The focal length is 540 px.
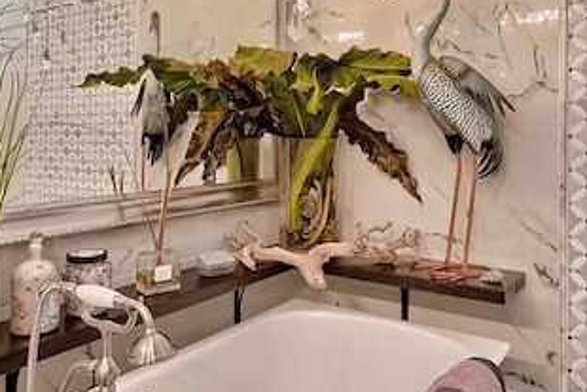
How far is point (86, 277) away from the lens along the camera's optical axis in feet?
4.13

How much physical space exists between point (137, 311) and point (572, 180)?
139 cm

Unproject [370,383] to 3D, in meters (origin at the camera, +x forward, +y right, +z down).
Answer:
(1.71, 0.23, 0.57)

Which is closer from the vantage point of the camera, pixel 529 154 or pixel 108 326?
pixel 108 326

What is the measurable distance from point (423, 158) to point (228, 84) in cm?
77

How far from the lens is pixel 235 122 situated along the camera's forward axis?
166 centimetres

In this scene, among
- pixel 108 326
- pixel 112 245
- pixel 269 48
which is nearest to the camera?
pixel 108 326

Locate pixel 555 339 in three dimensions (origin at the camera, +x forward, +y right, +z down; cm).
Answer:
(176, 82, 45)

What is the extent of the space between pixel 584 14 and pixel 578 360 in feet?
3.48

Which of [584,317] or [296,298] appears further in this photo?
[296,298]

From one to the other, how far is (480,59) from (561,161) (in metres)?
0.42

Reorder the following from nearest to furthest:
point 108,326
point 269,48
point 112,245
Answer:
point 108,326 → point 112,245 → point 269,48

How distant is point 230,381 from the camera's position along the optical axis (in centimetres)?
161

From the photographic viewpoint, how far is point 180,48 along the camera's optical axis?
1.74m

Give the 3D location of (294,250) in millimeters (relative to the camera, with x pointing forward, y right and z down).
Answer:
(1972, 1, 193)

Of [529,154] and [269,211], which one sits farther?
[269,211]

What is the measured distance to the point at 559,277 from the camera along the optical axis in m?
1.73

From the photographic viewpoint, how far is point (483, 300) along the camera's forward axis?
162 cm

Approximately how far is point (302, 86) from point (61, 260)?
0.93 meters

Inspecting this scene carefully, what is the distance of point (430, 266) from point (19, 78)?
4.50 feet

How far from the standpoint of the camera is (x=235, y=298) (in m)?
1.90

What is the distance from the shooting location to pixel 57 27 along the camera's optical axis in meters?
1.32

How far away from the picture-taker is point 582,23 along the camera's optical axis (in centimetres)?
161
